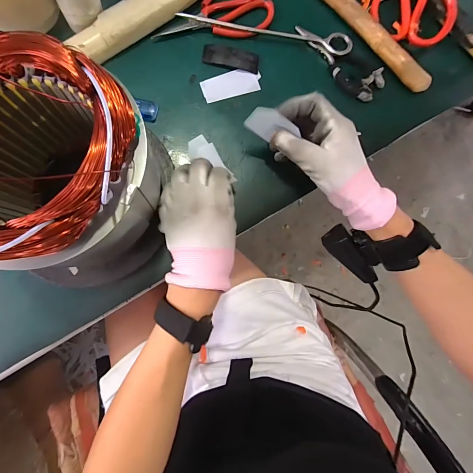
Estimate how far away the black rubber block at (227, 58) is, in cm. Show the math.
Edge pixels: (202, 51), (259, 64)
Physical size ≈ 7.4 cm
Size in the image = √((259 - 202)² + (64 - 51)²) = 58 px
Focal length ≈ 300 px
Distance = focal length · physical size / size in the image = 300 · 7.4 / 58 = 38.3 cm
